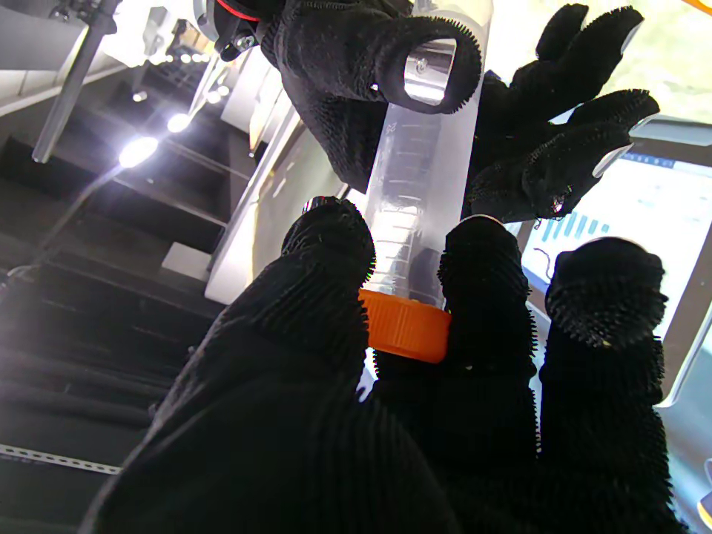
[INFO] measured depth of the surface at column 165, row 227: 4.06 m
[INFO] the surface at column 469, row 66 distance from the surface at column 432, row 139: 0.03 m
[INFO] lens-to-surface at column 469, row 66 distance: 0.11 m
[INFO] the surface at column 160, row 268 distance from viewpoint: 3.57 m
